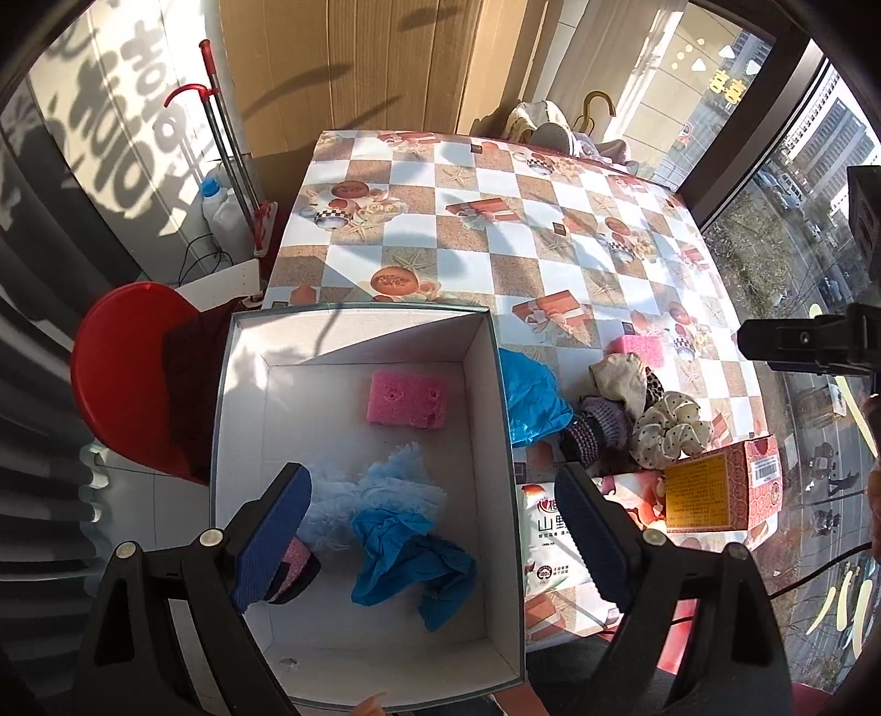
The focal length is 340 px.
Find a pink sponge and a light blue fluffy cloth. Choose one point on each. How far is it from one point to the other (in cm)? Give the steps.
Pink sponge: at (407, 399), depth ≈ 30.0 cm
Light blue fluffy cloth: at (380, 489), depth ≈ 25.4 cm
Offset in the image plane ≈ 7.2 cm
Depth offset = 30.0 - 25.4 = 4.6 cm
Distance = sqrt(offset in the image plane^2 + depth offset^2) = sqrt(7.2^2 + 4.6^2) = 8.5 cm
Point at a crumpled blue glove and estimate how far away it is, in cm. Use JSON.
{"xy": [410, 567], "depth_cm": 23.6}
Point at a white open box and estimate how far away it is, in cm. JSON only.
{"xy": [498, 397], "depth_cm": 23.6}
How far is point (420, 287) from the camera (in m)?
0.371
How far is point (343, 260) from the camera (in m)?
0.373
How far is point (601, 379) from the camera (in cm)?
30.4
